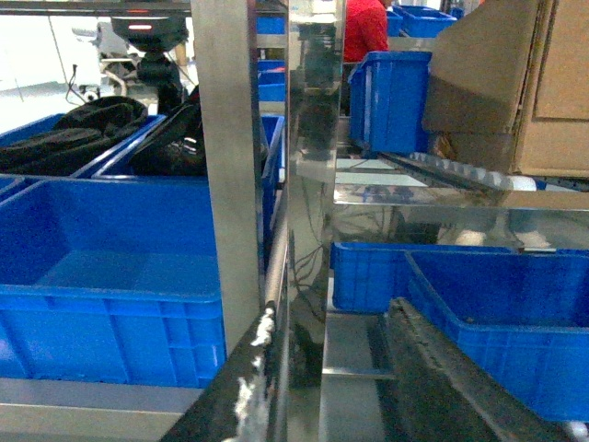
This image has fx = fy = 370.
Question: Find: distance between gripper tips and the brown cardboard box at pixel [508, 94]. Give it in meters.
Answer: 0.373 meters.

